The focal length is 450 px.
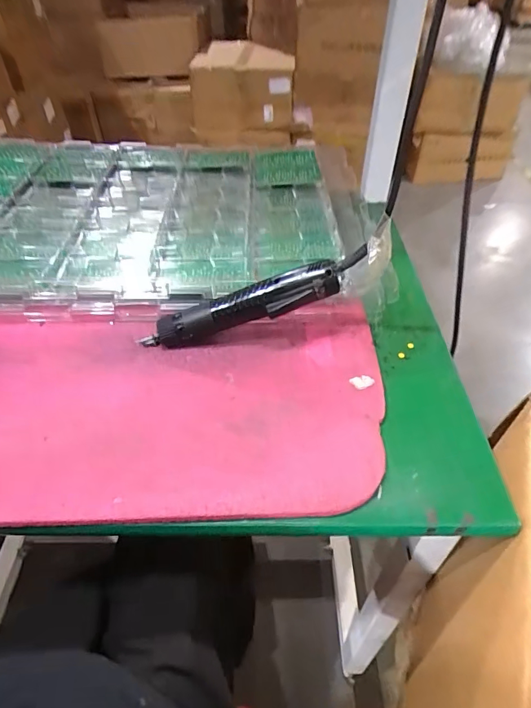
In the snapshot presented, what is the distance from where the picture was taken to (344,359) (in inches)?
18.95

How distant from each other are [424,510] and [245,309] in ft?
0.826

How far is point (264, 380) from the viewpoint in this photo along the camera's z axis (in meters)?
0.459

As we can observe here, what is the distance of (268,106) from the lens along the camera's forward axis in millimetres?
2128

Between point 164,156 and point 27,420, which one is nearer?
point 27,420

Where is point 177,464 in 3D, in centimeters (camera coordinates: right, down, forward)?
(-7.7, 9.6, 39.3)

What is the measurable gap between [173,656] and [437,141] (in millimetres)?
2419

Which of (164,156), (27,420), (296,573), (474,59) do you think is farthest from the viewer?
(474,59)

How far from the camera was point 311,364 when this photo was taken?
478mm

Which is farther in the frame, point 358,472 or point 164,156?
point 164,156

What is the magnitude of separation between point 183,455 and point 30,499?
0.412 ft

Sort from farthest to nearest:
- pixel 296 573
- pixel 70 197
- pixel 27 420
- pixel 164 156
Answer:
pixel 296 573 → pixel 164 156 → pixel 70 197 → pixel 27 420

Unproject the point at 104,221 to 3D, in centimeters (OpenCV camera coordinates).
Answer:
(-23.3, -19.1, 65.5)

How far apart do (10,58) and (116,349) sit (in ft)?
5.610

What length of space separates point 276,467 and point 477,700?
220mm

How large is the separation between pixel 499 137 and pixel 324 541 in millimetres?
2351

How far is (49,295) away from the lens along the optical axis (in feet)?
1.686

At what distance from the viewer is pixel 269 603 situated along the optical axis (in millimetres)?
1058

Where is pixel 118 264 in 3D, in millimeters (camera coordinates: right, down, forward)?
(-183, -112, 565)

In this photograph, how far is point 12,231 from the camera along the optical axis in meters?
0.630

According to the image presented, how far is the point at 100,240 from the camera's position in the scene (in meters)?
0.614

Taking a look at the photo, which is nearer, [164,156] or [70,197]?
[70,197]

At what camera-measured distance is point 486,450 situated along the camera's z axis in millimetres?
410
